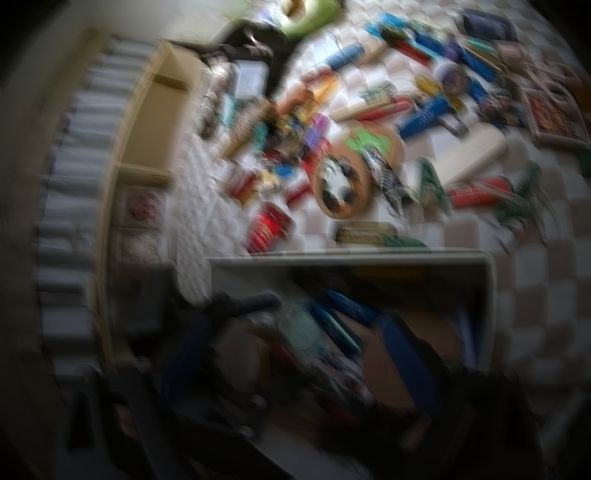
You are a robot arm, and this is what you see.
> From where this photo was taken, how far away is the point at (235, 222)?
46.8 cm
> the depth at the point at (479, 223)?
17.0 cm
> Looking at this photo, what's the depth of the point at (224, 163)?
46.2 cm
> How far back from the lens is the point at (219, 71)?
51.5 cm
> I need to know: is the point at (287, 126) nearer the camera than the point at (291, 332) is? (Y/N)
N
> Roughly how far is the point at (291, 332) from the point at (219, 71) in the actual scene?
75.2 cm
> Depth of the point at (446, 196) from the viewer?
19.4 cm
